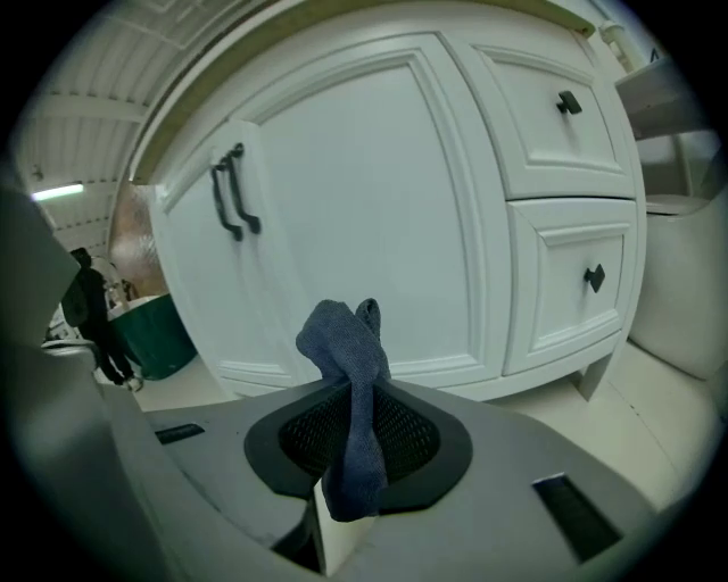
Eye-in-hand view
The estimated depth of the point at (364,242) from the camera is 174 mm.
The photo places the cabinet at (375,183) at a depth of 152 mm.
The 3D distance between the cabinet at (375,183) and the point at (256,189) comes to 145 mm.
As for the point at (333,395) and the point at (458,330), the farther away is the point at (458,330).
